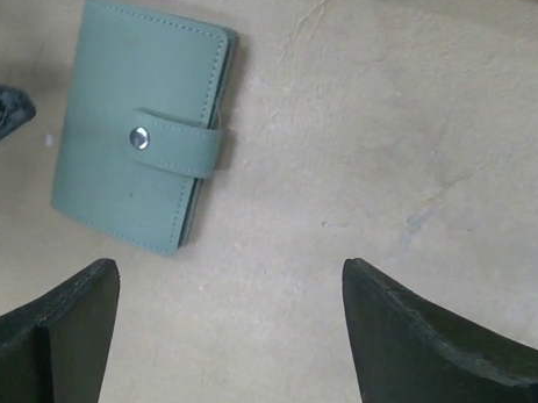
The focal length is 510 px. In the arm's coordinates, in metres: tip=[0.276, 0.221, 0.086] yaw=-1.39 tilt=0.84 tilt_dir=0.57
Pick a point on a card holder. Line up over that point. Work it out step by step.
Card holder: at (141, 138)
Going straight down, the gripper lands at: (303, 229)
Error right in the picture ~ -0.069 m
Error up in the picture ~ 0.040 m
Picture right, in the arm's axes = (cos(yaw), sin(yaw)) = (cos(-1.39), sin(-1.39)) = (0.180, -0.984)
Picture up, in the arm's axes = (-sin(yaw), cos(yaw)) = (0.984, 0.180)
Move = error right * picture right + error up * picture up = -0.069 * (0.180, -0.984) + 0.040 * (0.984, 0.180) = (0.027, 0.075) m
New position = tip + move = (0.276, 0.221) + (0.027, 0.075) = (0.303, 0.296) m
Distance to move = sqrt(0.027**2 + 0.075**2) = 0.080 m
Lined up before moving (within 0.02 m)? 0.080 >= 0.02, so no
